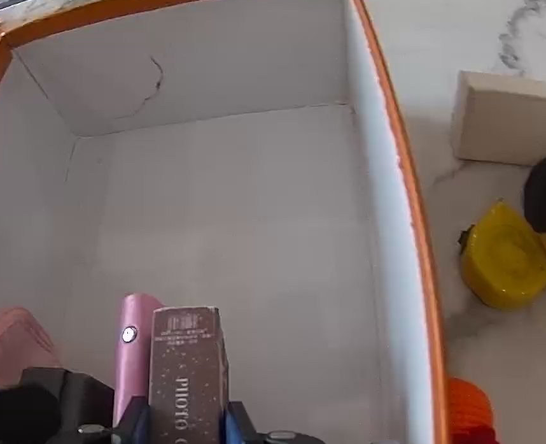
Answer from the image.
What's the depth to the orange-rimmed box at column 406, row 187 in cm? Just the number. 16.2
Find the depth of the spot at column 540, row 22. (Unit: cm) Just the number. 37.1
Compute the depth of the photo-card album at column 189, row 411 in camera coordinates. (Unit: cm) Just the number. 11.5
